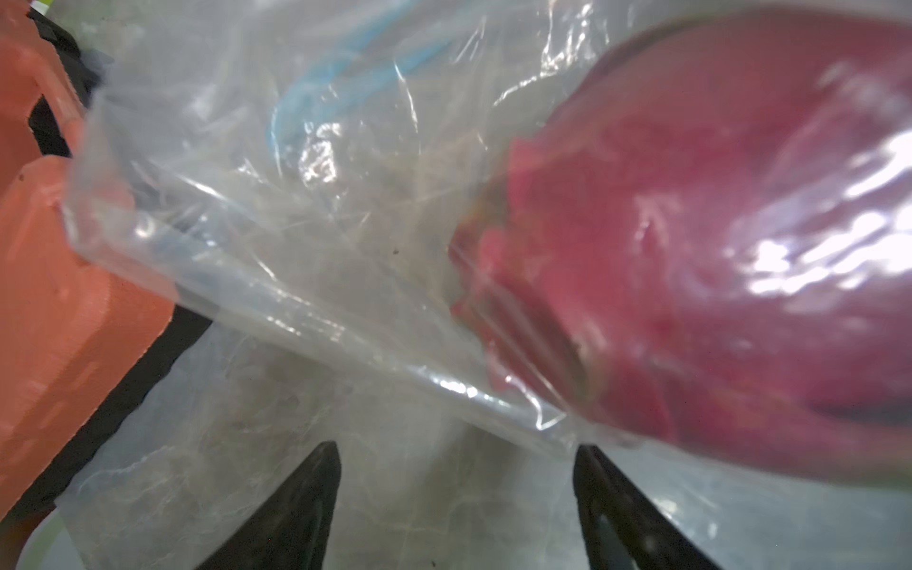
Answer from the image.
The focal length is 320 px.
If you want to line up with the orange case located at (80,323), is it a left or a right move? left
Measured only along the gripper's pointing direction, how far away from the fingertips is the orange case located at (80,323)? 4.7 cm
